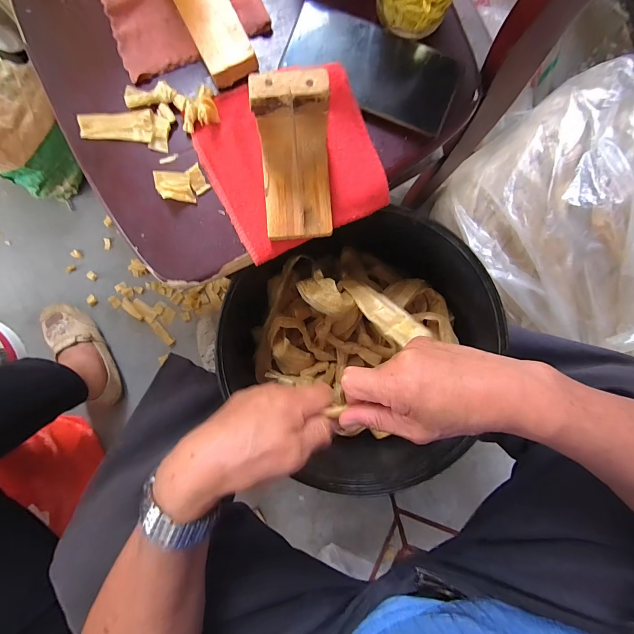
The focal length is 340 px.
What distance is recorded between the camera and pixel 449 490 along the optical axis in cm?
76.2

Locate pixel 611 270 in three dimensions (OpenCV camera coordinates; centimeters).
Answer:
(42.9, -6.7, 49.6)

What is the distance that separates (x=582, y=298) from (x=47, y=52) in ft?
2.42

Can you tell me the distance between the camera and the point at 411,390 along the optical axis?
245 millimetres

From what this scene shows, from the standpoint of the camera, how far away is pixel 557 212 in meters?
0.51

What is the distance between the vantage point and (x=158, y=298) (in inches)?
30.20

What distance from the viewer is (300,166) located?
0.32 m

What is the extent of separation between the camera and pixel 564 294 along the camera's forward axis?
0.53m

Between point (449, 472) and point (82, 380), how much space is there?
78.6cm

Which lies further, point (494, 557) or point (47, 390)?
point (47, 390)

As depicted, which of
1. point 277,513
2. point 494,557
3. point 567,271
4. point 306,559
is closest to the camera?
point 494,557

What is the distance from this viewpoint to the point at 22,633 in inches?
15.05

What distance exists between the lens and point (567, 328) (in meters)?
0.54

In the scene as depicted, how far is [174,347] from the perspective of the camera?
0.76m

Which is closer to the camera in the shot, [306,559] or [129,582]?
[129,582]

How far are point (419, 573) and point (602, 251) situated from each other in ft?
1.64

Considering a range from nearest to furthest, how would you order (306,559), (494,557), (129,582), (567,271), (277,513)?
(129,582) → (494,557) → (306,559) → (567,271) → (277,513)

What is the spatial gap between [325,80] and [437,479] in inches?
31.33

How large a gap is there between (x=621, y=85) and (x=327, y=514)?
931 millimetres

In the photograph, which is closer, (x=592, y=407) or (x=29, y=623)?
(x=592, y=407)

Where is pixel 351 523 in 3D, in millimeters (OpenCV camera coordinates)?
(78, 474, 782)

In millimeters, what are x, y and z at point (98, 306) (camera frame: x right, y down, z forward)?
(-491, -23, 766)

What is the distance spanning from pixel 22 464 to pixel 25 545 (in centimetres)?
22.9
